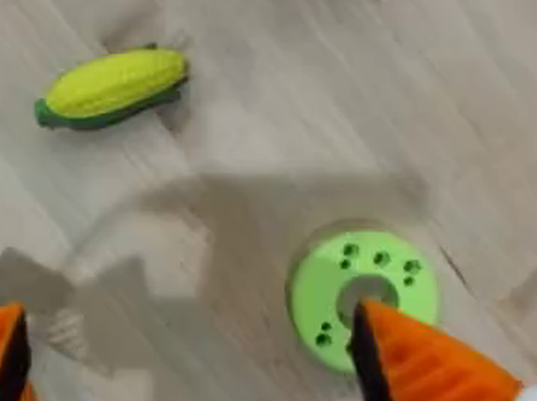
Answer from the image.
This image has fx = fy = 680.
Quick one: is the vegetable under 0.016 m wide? no
